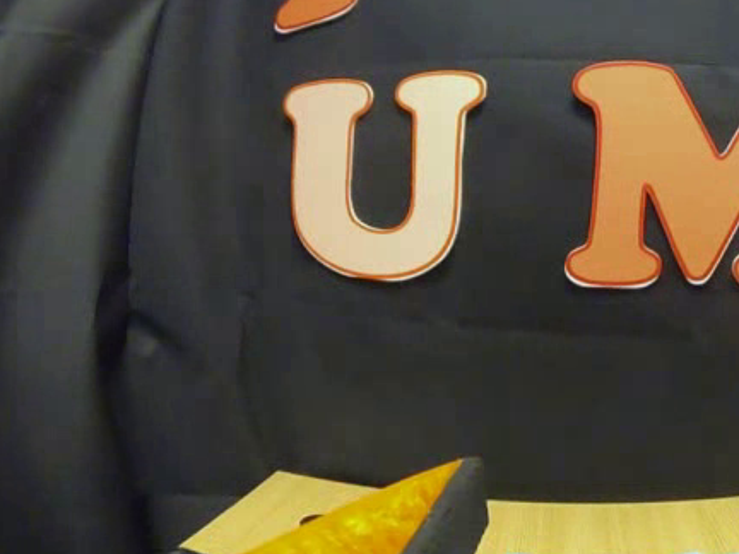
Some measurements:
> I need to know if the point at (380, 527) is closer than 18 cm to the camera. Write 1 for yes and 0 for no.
1
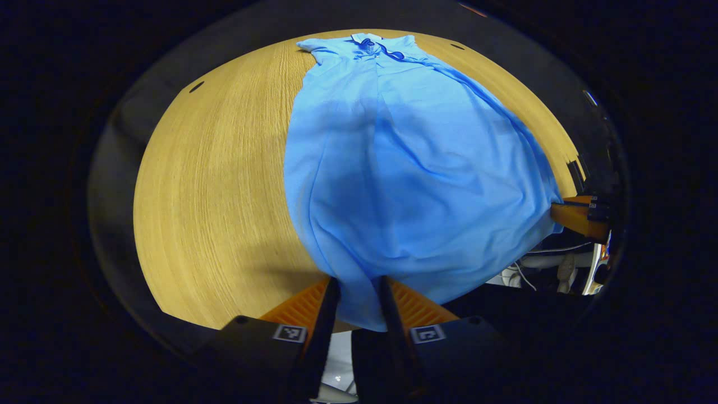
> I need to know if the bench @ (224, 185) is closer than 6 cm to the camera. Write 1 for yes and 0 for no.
0
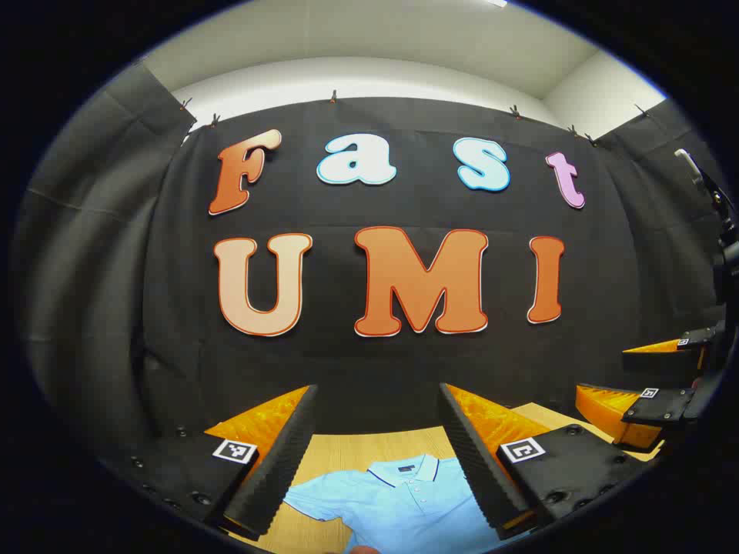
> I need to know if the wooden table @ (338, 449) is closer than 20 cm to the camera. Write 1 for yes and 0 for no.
0
